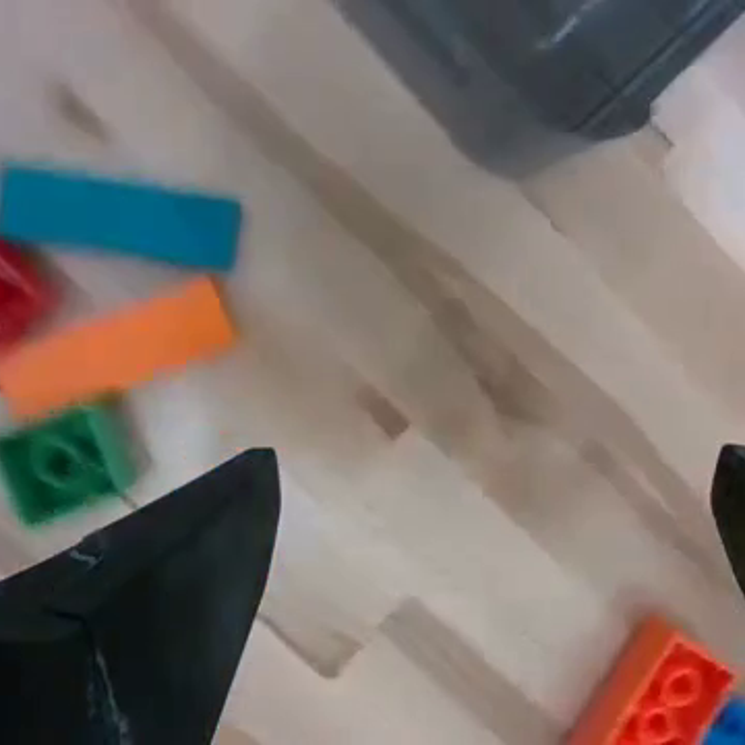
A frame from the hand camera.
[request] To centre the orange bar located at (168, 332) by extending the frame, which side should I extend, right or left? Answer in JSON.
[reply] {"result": "left"}
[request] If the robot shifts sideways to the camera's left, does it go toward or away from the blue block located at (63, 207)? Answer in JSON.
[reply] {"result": "toward"}
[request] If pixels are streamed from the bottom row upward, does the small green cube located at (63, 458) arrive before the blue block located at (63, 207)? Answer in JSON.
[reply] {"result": "yes"}
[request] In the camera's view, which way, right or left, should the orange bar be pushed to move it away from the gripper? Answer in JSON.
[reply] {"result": "left"}
